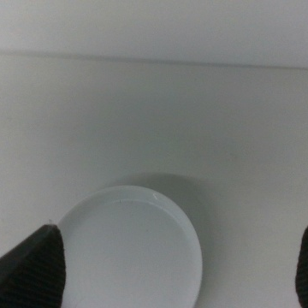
To be in line with the white bowl at column 129, row 248, the fingertips should slide 1.5 inches left.
The approach depth from the fingertips to the white bowl at column 129, row 248 is about 10.8 inches.
